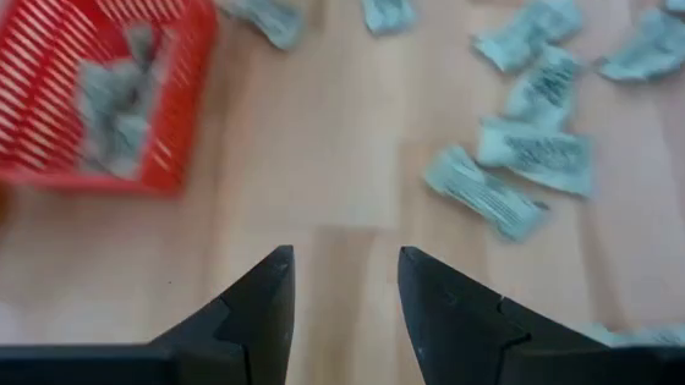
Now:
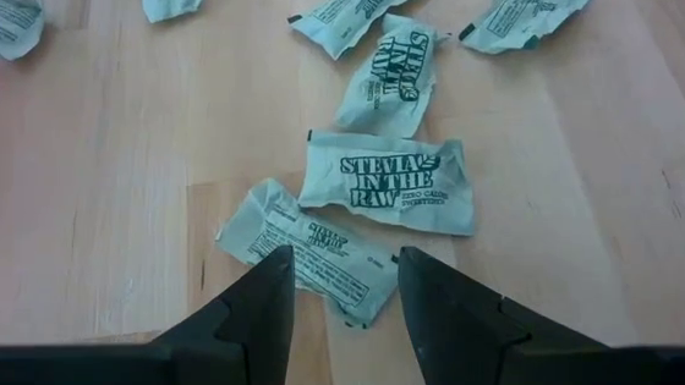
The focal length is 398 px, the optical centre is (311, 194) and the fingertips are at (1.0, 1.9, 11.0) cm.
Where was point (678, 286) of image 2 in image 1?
out of view
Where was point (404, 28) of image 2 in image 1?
[556, 56]
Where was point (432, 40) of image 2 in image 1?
[575, 66]
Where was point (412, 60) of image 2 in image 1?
[561, 79]
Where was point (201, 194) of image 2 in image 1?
[407, 148]
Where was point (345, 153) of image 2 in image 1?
[509, 134]
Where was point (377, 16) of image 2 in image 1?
[536, 45]
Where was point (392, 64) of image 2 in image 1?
[546, 80]
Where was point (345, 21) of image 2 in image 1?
[513, 45]
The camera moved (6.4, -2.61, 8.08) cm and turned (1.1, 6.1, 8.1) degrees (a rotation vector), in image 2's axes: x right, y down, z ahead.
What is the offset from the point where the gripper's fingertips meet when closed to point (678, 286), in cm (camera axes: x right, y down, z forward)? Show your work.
In image 1: out of view, so can't triangulate
Depth ≈ 11.6 cm
Right of the camera = (x - centre x) × depth / focal length = (678 - 311) × 11.6 / 398 = 10.7 cm
Down from the camera = (y - centre y) × depth / focal length = (286 - 194) × 11.6 / 398 = 2.7 cm
Offset = (right, down, depth) - fingertips = (10.7, 2.7, 11.6) - (1.0, 1.9, 11.0) = (9.7, 0.8, 0.6) cm
Would closing now pinch that exact spot? no
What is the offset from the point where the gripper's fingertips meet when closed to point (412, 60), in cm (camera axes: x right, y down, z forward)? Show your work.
In image 1: (561, 79)
Lens distortion: small
Without the rotation = (561, 79) rotated by (-1.1, -6.1, -8.1) degrees = (488, 64)
Parallax in x = 488 - 412 = 76 px
Pixels from centre = 488 - 311 = 177 px
Depth = (focal length × move right - pixels from centre × move ahead) / parallax = (398 × 6.4 - 177 × 8.08) / 76 = (2547.2 - 1430.16) / 76 = 1117.04 / 76 = 14.7 cm
Right of the camera = (x - centre x) × depth / focal length = (412 - 311) × 14.7 / 398 = 3.7 cm
Down from the camera = (y - centre y) × depth / focal length = (60 - 194) × 14.7 / 398 = -4.9 cm
Offset = (right, down, depth) - fingertips = (3.7, -4.9, 14.7) - (1.0, 1.9, 11.0) = (2.7, -6.8, 3.7) cm
Would closing now pinch that exact spot? no
